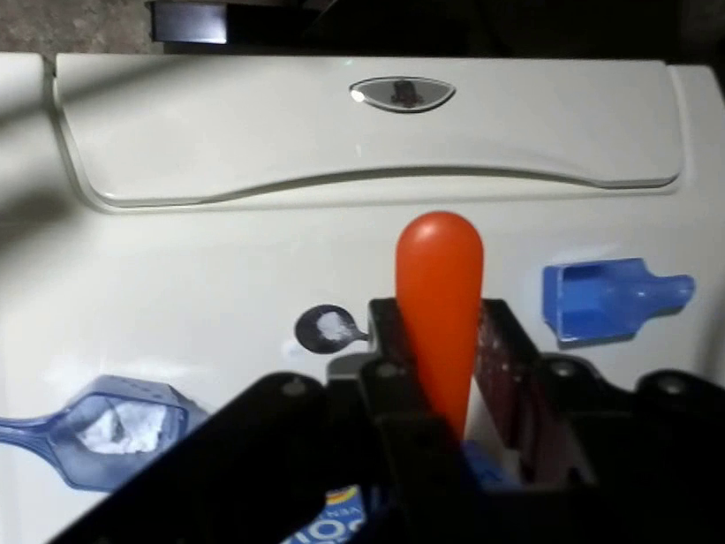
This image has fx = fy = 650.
What's the minimum gripper opening that fits around the empty-looking blue scoop in inches?
Answer:
2.7 inches
Give me the depth of the metal spoon. Use inches.
Answer:
20.1 inches
What's nearer the camera in this picture, the empty-looking blue scoop or the orange utensil?
Answer:
The orange utensil
